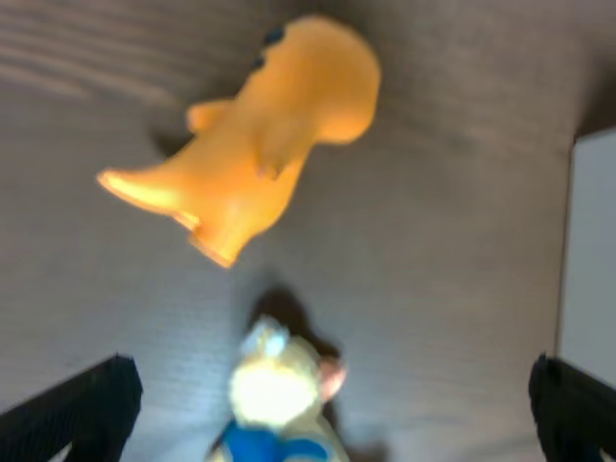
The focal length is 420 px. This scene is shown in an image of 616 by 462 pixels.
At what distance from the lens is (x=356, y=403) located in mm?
266

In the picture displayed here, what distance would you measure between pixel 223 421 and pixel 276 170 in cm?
16.9

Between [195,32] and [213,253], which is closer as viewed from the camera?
[213,253]

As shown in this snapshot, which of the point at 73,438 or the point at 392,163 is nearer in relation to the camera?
the point at 73,438

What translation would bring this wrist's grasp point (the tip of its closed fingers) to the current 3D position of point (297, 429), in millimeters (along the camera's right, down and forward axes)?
(-10, 65, 113)

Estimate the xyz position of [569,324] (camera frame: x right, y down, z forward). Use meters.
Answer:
(0.175, 0.062, 0.268)

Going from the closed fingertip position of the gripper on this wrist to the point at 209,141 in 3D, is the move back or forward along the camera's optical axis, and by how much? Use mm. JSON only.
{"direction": "forward", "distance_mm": 111}

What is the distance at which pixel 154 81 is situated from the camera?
253 mm

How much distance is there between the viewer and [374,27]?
268mm

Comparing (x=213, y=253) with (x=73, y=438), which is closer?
(x=73, y=438)

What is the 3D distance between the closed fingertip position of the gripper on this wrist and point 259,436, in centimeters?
13.0

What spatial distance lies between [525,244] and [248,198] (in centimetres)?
19.6

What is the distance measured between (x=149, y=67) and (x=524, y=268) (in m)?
0.274

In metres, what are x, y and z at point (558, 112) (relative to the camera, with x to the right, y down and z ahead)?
(0.176, -0.083, 0.281)

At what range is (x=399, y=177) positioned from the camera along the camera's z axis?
26.9 cm

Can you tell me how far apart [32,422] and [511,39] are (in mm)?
323

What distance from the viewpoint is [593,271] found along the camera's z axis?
24.9 cm

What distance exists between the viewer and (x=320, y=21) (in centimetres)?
20.9

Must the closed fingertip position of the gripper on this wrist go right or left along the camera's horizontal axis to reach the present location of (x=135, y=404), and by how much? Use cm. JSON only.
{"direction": "left", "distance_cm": 4.4}

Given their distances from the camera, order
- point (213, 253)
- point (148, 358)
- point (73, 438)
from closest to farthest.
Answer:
point (73, 438) → point (213, 253) → point (148, 358)

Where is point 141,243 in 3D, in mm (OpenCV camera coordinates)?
(-98, 7, 253)

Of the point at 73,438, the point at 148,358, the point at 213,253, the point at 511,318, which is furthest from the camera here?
the point at 511,318

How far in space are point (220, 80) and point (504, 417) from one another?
0.290 meters

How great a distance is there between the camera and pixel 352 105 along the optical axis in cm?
21.2

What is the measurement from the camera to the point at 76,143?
0.249 m

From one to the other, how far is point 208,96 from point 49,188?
10.6 centimetres

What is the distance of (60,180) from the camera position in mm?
248
